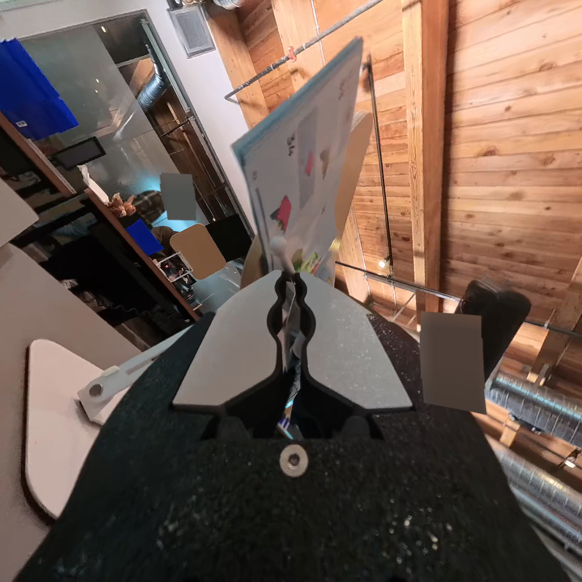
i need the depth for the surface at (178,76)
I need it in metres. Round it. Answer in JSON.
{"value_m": 2.9}
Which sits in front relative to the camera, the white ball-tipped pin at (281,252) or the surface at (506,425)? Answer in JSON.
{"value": "white ball-tipped pin at (281,252)"}
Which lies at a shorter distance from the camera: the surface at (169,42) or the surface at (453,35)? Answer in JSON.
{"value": "surface at (453,35)"}
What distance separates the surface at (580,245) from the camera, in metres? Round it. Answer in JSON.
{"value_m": 2.0}
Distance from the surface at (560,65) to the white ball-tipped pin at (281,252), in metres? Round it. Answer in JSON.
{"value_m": 2.6}
